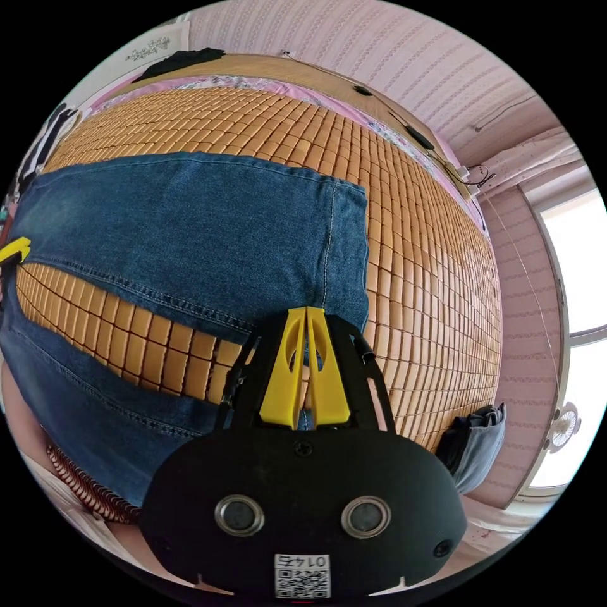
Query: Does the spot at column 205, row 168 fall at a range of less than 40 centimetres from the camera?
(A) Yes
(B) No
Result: A
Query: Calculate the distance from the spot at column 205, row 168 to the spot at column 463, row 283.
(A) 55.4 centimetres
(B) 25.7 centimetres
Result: A
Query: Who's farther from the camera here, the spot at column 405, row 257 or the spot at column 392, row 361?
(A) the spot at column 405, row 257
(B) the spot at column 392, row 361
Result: A
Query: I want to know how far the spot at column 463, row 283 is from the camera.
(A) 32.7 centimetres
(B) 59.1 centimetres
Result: A
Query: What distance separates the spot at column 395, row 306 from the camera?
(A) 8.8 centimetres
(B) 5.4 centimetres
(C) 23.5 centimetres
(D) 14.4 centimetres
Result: C
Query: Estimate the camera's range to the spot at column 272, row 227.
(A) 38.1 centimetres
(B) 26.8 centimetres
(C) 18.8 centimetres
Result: C
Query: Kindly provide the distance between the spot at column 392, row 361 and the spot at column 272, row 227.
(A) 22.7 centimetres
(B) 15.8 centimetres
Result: A
